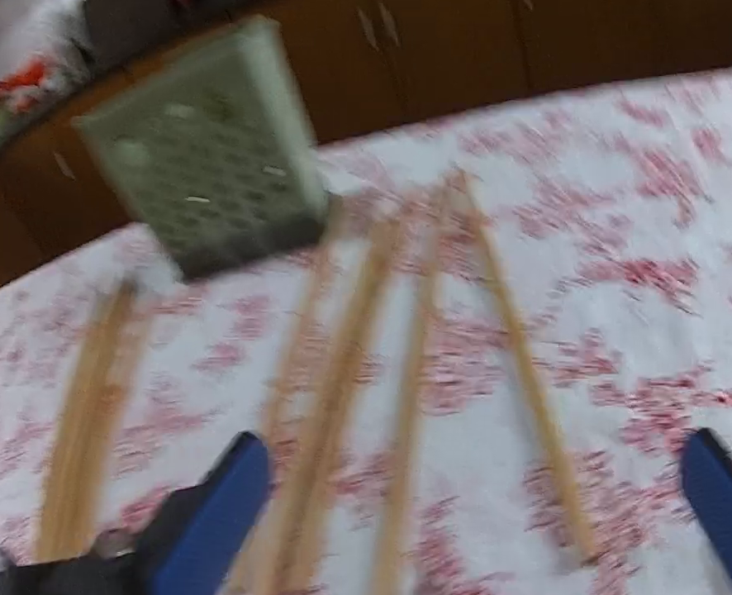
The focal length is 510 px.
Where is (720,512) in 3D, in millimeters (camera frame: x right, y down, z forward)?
(68, 44, 75)

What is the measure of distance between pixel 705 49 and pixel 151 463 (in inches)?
66.80

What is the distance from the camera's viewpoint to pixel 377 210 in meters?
0.34

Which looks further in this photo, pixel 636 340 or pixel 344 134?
pixel 344 134

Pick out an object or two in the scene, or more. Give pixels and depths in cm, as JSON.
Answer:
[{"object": "spread chopsticks", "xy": [414, 386], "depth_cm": 22.1}, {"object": "holder", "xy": [215, 164], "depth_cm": 29.7}]

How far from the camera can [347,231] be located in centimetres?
33.4

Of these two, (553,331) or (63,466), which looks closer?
(553,331)

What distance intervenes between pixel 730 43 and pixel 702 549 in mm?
1677

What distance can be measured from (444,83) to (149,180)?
1221 millimetres

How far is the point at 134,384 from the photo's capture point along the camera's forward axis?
0.972 feet

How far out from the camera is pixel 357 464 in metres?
0.20

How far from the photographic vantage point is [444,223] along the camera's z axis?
0.31 meters

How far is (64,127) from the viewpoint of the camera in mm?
1413

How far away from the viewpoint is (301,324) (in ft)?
0.92

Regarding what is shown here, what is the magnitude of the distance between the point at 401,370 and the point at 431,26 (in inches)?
50.09

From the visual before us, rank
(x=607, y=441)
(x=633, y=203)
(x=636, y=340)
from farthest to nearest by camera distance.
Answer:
(x=633, y=203), (x=636, y=340), (x=607, y=441)

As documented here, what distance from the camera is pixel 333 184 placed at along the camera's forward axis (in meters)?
0.39

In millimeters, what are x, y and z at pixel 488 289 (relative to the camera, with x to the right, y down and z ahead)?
(62, -4, 251)
